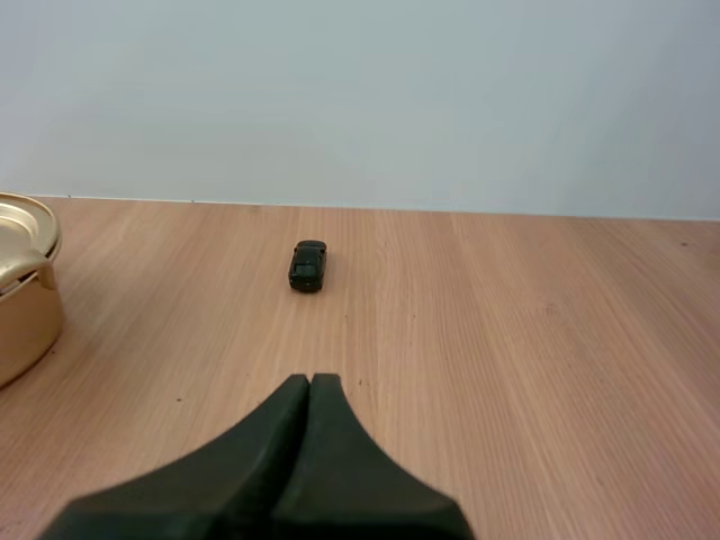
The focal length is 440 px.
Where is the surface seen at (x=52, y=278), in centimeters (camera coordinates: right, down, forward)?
(-19.1, 0.2, 26.5)

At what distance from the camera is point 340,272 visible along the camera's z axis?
0.39 m

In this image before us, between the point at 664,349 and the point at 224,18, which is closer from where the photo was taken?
the point at 664,349

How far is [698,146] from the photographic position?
44.5 centimetres

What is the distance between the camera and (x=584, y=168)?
0.46 m

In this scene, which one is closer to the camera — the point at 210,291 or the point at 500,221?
the point at 210,291

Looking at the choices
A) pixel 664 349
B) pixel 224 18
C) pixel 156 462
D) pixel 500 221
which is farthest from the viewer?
pixel 500 221

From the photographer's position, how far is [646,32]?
1.259 feet

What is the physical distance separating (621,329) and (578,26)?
0.27 meters

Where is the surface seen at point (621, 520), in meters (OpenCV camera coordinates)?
(0.130, 0.124, 0.218)

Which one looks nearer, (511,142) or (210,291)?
(210,291)

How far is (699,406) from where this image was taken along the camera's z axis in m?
0.28

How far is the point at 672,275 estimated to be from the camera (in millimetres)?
402

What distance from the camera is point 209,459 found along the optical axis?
6.6 cm

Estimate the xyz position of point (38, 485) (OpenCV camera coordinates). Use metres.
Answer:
(-0.165, 0.107, 0.220)

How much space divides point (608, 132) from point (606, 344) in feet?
0.77

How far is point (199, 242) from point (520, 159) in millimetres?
334

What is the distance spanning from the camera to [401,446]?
0.811ft

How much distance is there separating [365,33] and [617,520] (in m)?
0.40

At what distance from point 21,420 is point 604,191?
543 mm

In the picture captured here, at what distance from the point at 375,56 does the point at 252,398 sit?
0.31m

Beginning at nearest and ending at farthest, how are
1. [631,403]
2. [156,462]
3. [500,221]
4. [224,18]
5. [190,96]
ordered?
[156,462] < [631,403] < [224,18] < [190,96] < [500,221]

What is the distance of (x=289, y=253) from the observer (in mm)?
406
